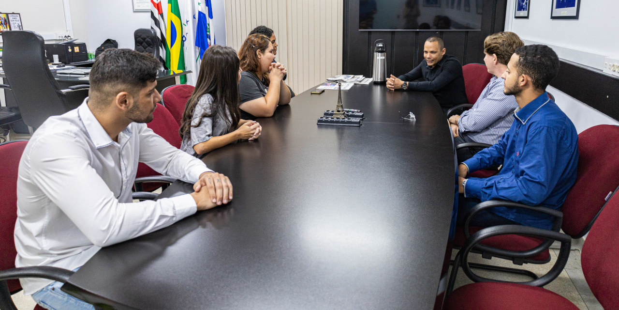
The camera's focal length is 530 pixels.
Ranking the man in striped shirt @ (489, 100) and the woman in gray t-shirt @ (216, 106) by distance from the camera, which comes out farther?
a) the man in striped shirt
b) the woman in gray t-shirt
a
